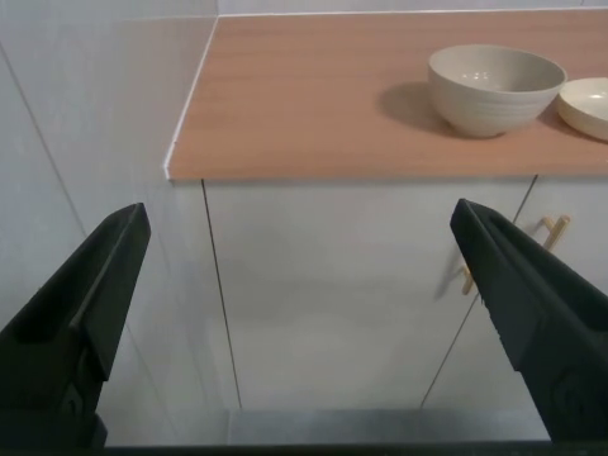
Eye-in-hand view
Is the spot at pixel column 221, row 297 farther from the camera than the spot at pixel column 390, row 157, or is it the other way around? spot at pixel column 221, row 297
How much depth separates the spot at pixel column 384, row 91 from the spot at pixel column 494, row 400? [meters] Leave out the unit. 0.351
Give me the range from the camera to the spot at pixel column 431, row 271. [meters] Leave out the unit. 0.571
